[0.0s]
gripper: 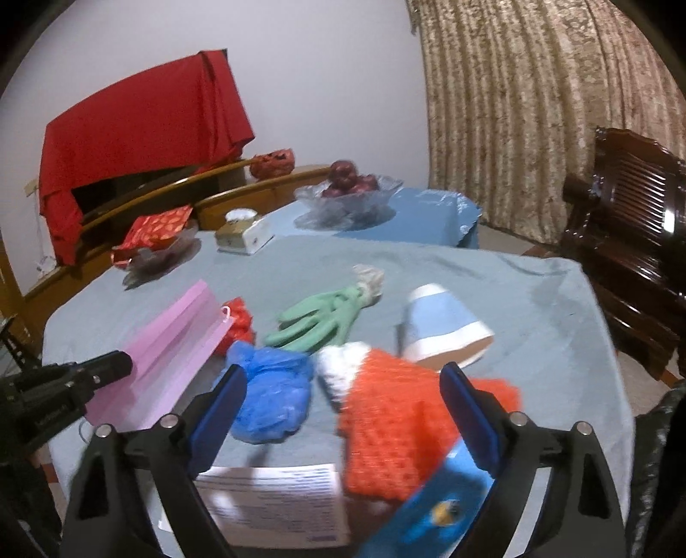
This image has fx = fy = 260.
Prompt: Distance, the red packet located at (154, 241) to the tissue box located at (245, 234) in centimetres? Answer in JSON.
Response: {"answer_cm": 23.2}

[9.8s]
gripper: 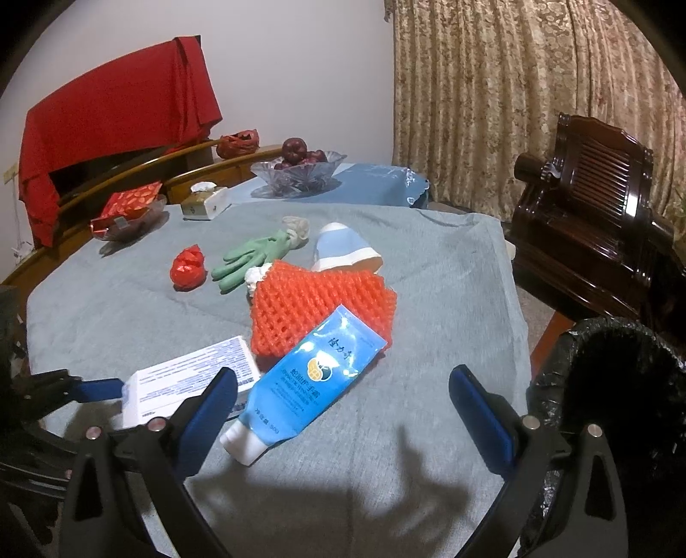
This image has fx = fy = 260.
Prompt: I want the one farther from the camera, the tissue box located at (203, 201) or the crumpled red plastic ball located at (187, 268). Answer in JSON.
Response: {"answer": "tissue box"}

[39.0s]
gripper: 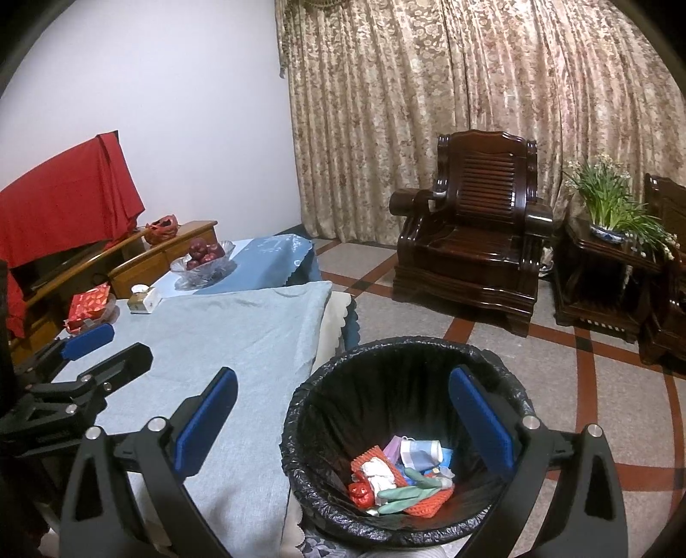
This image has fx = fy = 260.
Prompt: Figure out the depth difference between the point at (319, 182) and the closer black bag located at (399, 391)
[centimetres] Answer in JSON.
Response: {"answer_cm": 204.9}

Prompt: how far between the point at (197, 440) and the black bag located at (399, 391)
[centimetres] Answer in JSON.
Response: {"answer_cm": 44.2}

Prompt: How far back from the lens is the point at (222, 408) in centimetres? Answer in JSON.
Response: {"answer_cm": 9.5}

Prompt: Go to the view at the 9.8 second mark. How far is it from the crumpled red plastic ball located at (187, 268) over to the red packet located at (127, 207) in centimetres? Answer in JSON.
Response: {"answer_cm": 47.6}

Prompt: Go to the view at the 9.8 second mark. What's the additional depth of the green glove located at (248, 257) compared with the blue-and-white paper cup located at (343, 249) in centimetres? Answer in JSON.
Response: {"answer_cm": 5.7}

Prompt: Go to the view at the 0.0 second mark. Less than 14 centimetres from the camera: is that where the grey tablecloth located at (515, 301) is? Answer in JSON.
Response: {"answer": false}

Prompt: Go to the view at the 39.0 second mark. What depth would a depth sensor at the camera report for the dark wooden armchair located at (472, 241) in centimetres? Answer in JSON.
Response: {"answer_cm": 133.6}

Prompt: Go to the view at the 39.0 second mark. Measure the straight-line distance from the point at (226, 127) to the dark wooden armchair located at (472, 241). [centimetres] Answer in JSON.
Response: {"answer_cm": 215.5}

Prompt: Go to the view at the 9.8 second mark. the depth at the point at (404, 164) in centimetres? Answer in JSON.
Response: {"answer_cm": 231.7}

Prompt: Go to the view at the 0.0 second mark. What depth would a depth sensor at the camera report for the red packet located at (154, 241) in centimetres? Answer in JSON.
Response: {"answer_cm": 48.7}

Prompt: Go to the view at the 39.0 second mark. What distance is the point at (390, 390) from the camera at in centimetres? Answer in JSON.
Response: {"answer_cm": 46.2}

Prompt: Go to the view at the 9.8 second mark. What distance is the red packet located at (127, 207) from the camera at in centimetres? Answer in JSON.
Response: {"answer_cm": 51.5}

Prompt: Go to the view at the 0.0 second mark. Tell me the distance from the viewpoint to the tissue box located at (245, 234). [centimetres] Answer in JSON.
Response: {"answer_cm": 51.2}

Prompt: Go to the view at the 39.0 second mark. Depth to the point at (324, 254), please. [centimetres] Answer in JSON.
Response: {"answer_cm": 238.7}

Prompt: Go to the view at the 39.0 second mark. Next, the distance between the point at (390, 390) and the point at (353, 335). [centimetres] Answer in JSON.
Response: {"answer_cm": 28.9}

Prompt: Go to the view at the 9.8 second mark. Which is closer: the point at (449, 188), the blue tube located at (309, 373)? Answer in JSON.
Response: {"answer": "blue tube located at (309, 373)"}

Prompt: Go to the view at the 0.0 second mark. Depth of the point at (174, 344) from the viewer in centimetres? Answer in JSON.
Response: {"answer_cm": 19.1}

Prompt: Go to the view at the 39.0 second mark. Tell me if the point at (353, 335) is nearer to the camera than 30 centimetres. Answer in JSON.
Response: {"answer": false}

